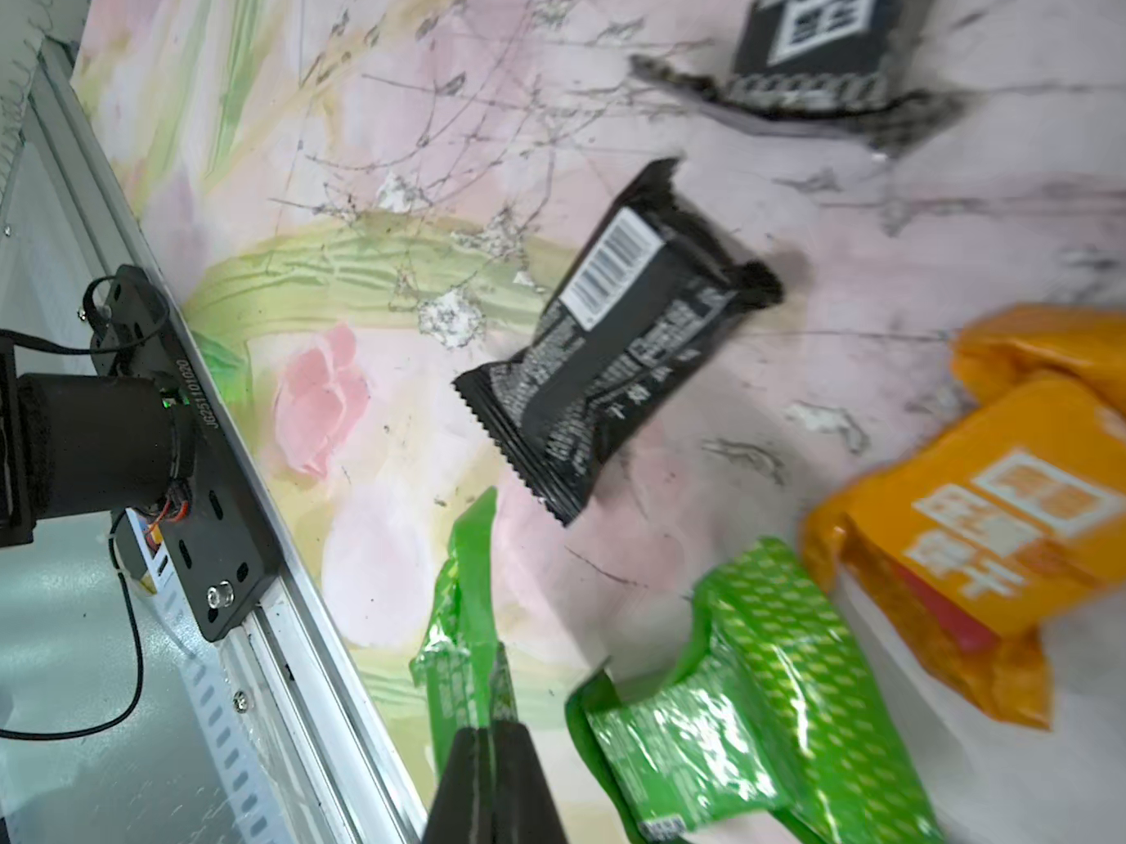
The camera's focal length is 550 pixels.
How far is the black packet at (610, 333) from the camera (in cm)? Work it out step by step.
Physical span ≈ 3.9 cm
Edges: (561, 286), (672, 391)
Span in pixels = √((672 - 561)² + (391 - 286)²) = 153 px
Distance = focal length · physical span / span in pixels = 550 · 3.9 / 153 = 14.0 cm
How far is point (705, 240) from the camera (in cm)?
13.8
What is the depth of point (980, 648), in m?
0.101
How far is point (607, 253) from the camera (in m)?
0.139
